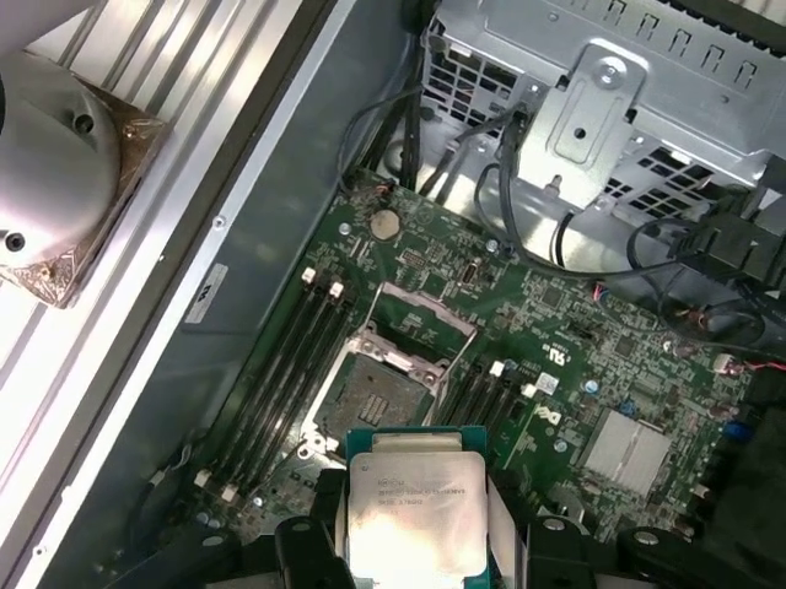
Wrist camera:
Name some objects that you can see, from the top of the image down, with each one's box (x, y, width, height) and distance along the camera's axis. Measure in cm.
- silver metal bracket: [518, 44, 128, 166]; 25.2 cm
- black cable: [419, 106, 100, 90]; 31.1 cm
- black cable: [500, 117, 179, 164]; 26.8 cm
- black cable: [473, 163, 35, 84]; 33.2 cm
- green computer motherboard: [214, 172, 535, 368]; 31.4 cm
- black cable: [553, 212, 22, 56]; 33.5 cm
- black cable: [626, 218, 70, 84]; 31.7 cm
- black cable: [657, 268, 128, 94]; 32.7 cm
- black RAM slot: [214, 287, 107, 185]; 32.9 cm
- black RAM slot: [228, 298, 107, 183]; 32.7 cm
- black RAM slot: [243, 304, 108, 186]; 32.4 cm
- black RAM slot: [435, 364, 48, 62]; 32.1 cm

